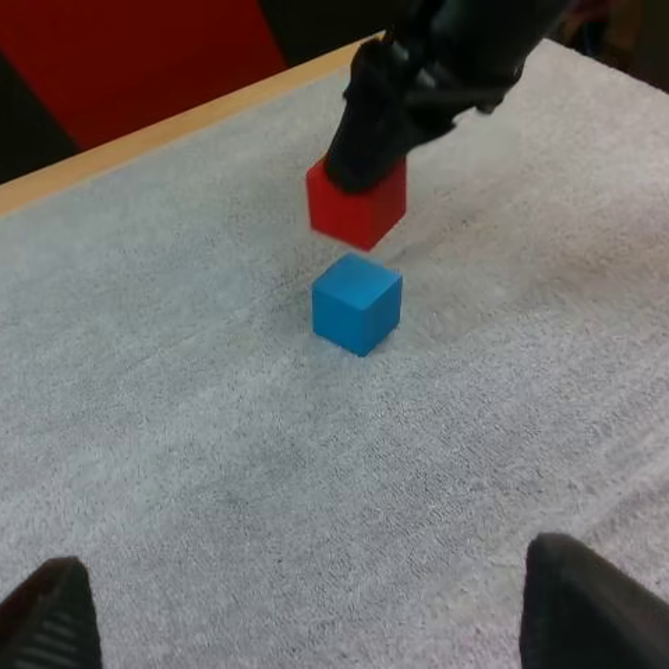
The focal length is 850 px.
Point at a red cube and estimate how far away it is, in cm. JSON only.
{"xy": [357, 212], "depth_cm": 43.0}
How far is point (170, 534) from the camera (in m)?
0.421
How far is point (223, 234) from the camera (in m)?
0.588
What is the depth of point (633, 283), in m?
0.525
